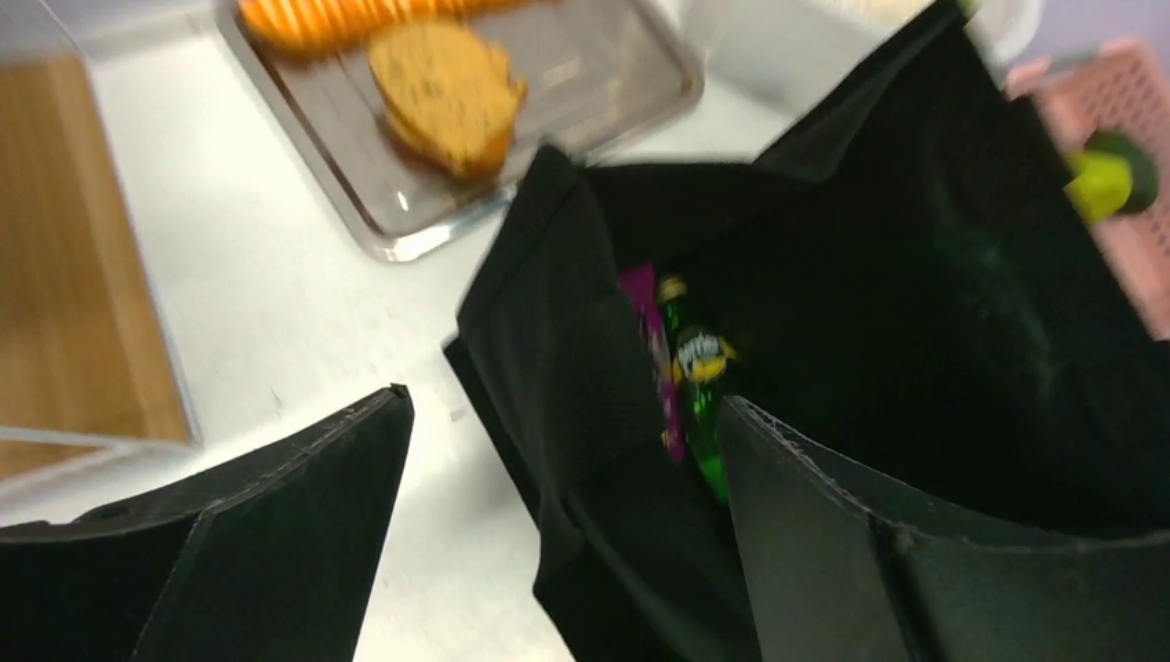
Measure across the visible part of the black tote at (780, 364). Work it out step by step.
Physical span ~ 36.0 cm
Edge pixels: (507, 465), (1096, 248)
Span in the image = sqrt((1096 - 507)**2 + (465 - 248)**2) = 628 px
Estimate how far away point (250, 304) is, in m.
0.424
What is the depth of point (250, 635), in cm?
8.1
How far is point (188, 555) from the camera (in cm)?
6.8
